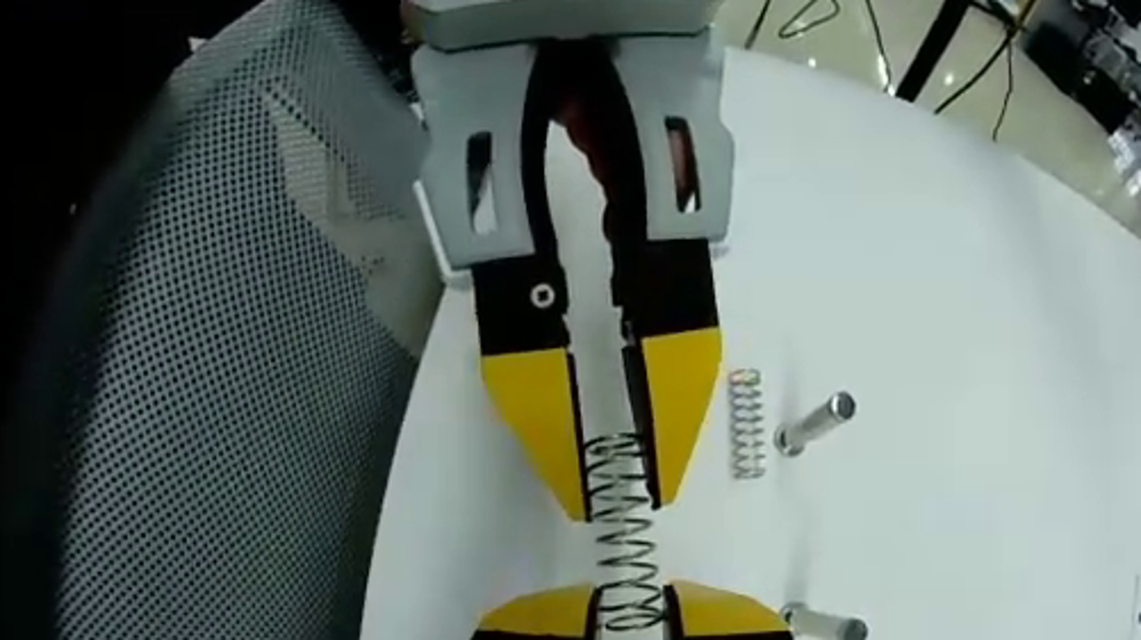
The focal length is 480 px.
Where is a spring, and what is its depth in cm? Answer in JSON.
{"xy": [745, 383], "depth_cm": 23.4}
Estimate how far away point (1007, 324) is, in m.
0.267
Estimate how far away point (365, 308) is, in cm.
22.3
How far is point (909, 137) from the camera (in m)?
0.334
